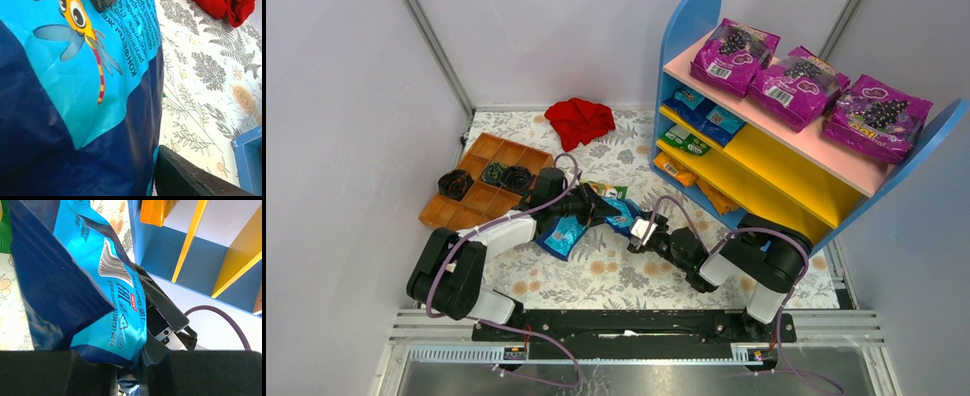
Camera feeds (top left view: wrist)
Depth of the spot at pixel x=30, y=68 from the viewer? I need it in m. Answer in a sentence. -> The z-distance from the camera to the spot at pixel x=30, y=68 is 0.063 m.
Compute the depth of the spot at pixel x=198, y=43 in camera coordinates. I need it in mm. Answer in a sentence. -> Measured from the camera, the spot at pixel x=198, y=43 is 410 mm away.
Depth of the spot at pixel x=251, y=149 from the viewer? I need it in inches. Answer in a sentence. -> The spot at pixel x=251, y=149 lies at roughly 12.9 in from the camera.
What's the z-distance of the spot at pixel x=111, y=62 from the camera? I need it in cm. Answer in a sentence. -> The range from the camera to the spot at pixel x=111, y=62 is 8.5 cm.
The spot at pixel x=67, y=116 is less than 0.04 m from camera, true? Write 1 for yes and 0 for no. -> 0
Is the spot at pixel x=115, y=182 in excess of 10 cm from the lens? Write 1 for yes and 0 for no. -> 0
